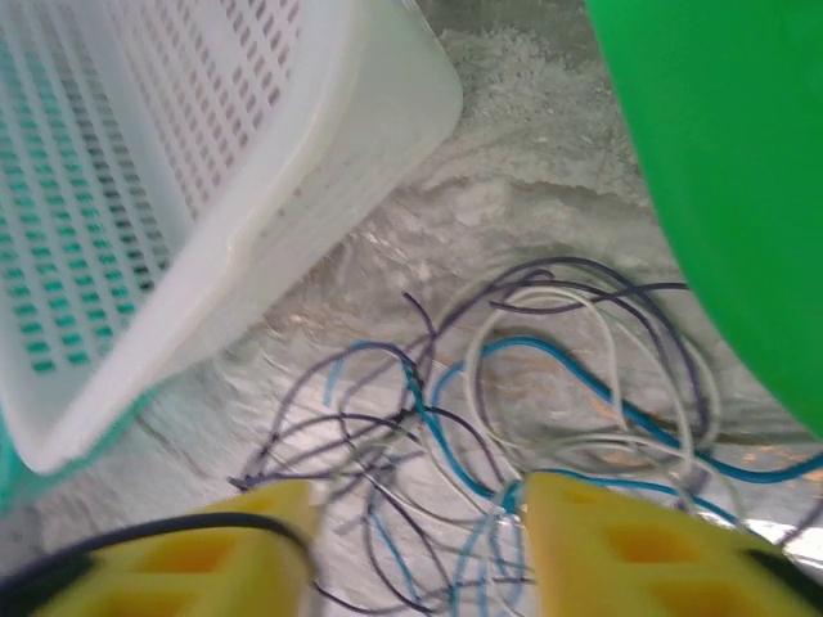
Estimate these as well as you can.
TCP vertical move in camera frame for the white basket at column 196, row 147 = up
sideways offset of the white basket from fingertips (inches) = 4.9 left
end effector to the white basket axial (inches) = 8.9
